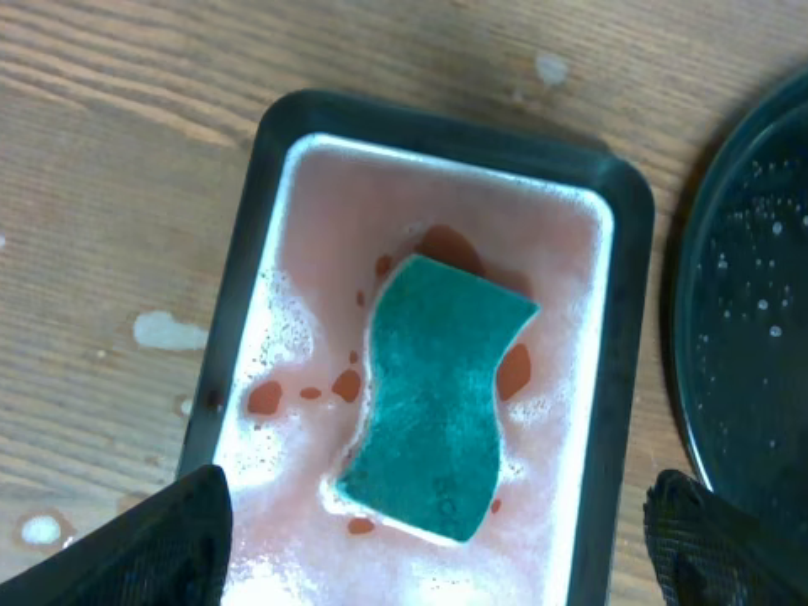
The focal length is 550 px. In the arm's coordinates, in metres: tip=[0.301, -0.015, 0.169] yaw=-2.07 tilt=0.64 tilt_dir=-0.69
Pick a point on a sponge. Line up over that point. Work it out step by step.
Sponge: pixel (440, 396)
Spot straight below the gripper: (390, 435)
Error right in the image ≈ 0.021 m
Error up in the image ≈ 0.017 m
Image right, in the arm's axes = (cos(yaw), sin(yaw)) = (cos(-2.07), sin(-2.07)) = (-0.479, -0.878)
Image up, in the arm's axes = (-sin(yaw), cos(yaw)) = (0.878, -0.479)
Move = error right × image right + error up × image up = 0.021 × (-0.479, -0.878) + 0.017 × (0.878, -0.479) = (0.005, -0.027) m
Target = tip + move = (0.301, -0.015) + (0.005, -0.027) = (0.306, -0.042) m
Distance to move = √(0.005² + (-0.027)²) = 0.027 m
Lined up before the move (within 0.02 m)? 0.027 ≥ 0.02, so no
